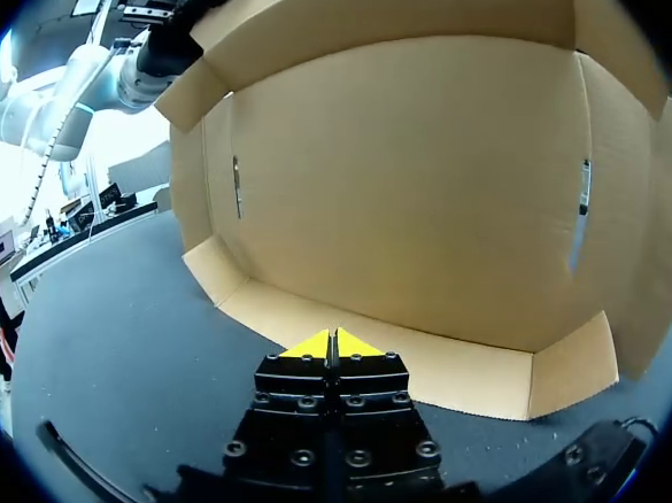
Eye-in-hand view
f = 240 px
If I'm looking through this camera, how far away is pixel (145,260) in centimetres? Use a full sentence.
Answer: The camera sees pixel (145,260) at a depth of 23.6 cm.
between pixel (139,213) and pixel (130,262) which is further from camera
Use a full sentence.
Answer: Between pixel (139,213) and pixel (130,262), the more distant from the lens is pixel (139,213).
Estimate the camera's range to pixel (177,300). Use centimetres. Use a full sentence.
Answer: Pixel (177,300) appears at a camera distance of 15.7 cm.
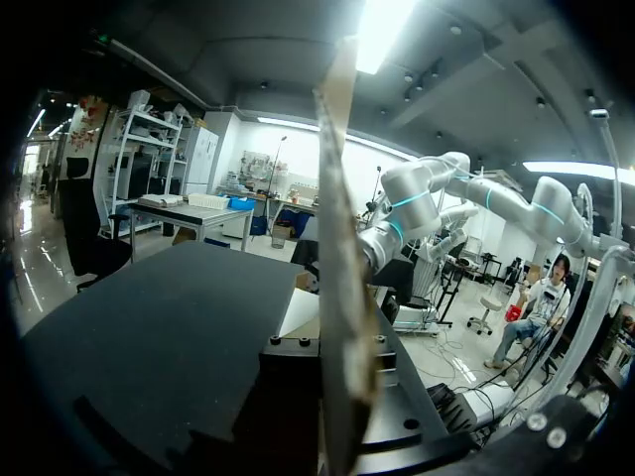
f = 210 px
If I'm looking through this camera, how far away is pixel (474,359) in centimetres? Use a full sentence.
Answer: The camera sees pixel (474,359) at a depth of 136.9 cm.
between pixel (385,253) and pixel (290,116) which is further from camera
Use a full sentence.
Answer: Between pixel (385,253) and pixel (290,116), the more distant from the lens is pixel (290,116).
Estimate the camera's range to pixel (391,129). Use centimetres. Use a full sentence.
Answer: Pixel (391,129) appears at a camera distance of 396.5 cm.
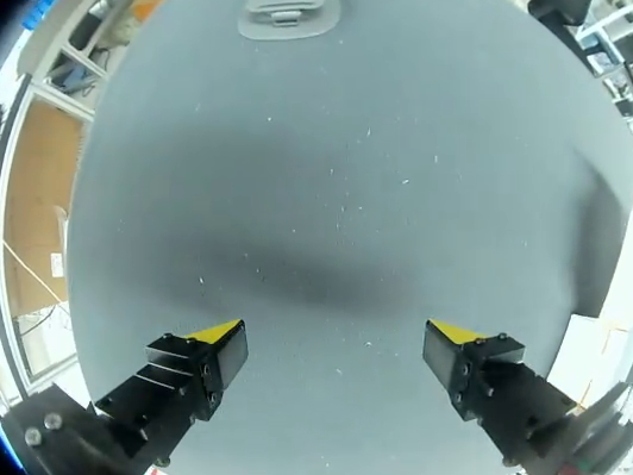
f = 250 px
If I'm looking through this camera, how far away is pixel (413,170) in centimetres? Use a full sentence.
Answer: The camera sees pixel (413,170) at a depth of 14.7 cm.
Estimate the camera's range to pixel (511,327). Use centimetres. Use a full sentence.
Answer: Pixel (511,327) appears at a camera distance of 15.0 cm.
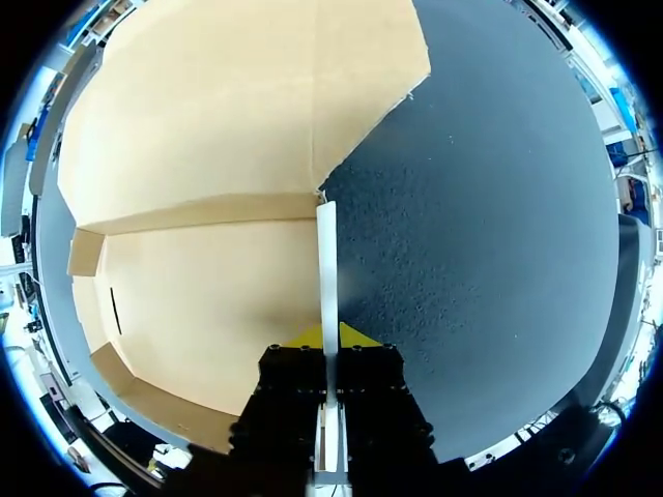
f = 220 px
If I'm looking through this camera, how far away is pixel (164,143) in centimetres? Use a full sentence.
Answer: The camera sees pixel (164,143) at a depth of 10.6 cm.
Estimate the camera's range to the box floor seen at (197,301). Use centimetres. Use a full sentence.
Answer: The box floor seen at (197,301) appears at a camera distance of 11.0 cm.
